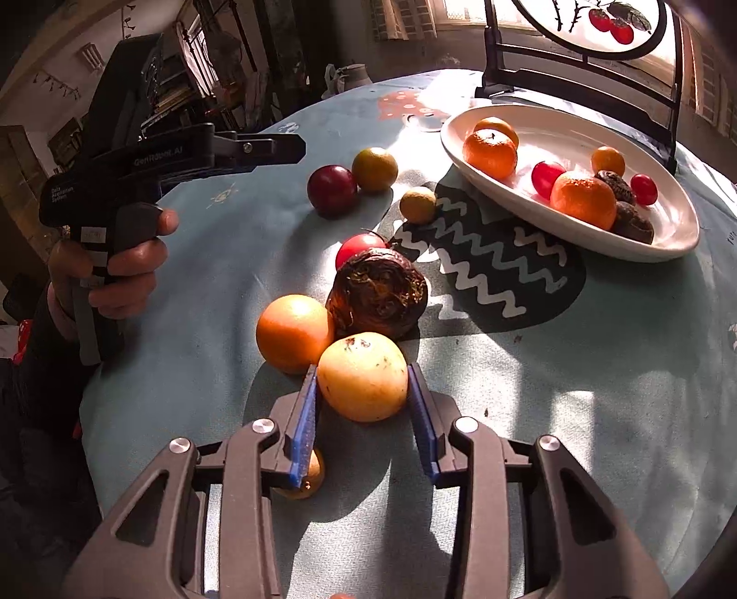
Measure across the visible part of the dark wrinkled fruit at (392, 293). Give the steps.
Real size: about 4.5 cm
Edges: (331, 291), (427, 295)
Apparent size = sqrt((427 - 331)^2 + (295 - 291)^2) = 96 px
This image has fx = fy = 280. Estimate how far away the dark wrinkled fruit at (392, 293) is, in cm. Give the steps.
Distance = focal length * real size / apparent size = 280 * 4.5 / 96 = 13.1 cm
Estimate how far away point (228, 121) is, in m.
2.323
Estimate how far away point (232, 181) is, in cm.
31.5
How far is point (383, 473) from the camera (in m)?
0.102
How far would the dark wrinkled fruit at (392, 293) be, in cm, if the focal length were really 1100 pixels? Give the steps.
Distance = focal length * real size / apparent size = 1100 * 4.5 / 96 = 51.6 cm
